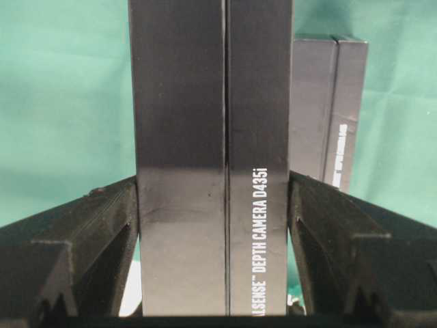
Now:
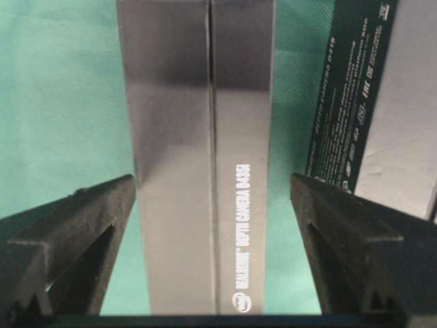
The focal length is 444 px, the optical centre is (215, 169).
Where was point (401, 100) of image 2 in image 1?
[299, 94]
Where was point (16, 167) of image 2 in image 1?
[117, 147]
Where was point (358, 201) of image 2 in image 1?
on the gripper
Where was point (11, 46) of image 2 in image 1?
[121, 78]
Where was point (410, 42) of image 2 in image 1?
[299, 66]
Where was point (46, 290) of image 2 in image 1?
on the gripper
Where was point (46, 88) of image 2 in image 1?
hidden
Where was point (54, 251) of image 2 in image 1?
on the gripper
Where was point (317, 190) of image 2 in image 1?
on the gripper
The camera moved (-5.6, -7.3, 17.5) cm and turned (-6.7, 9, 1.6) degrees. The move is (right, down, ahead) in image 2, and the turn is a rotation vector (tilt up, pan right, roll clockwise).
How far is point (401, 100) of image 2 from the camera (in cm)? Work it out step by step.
Match in image 1: (299, 94)
Lens distortion: small
With the camera's turn undone = (299, 94) rotated by (6.7, -9, -1.6) degrees = (227, 40)
Shift in x = 227 − 401 = -174 px
Pixels from centre = 227 − 215 = 12 px
Depth = (focal length × move right − pixels from centre × move ahead) / shift = (444 × (-5.6) − 12 × 17.5) / (-174) = (-2486.4 − 210) / (-174) = -2696.4 / (-174) = 15.5 cm
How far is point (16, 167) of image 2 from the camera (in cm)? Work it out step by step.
Match in image 1: (117, 147)
Lens distortion: small
With the camera's turn undone = (117, 147) rotated by (6.7, -9, -1.6) degrees = (37, 96)
Shift in y = 96 − 167 = -71 px
Pixels from centre = 96 − 169 = -73 px
Depth = (focal length × move down − pixels from centre × move ahead) / shift = (444 × (-7.3) − (-73) × 17.5) / (-71) = (-3241.2 − (-1277.5)) / (-71) = -1963.7 / (-71) = 27.7 cm
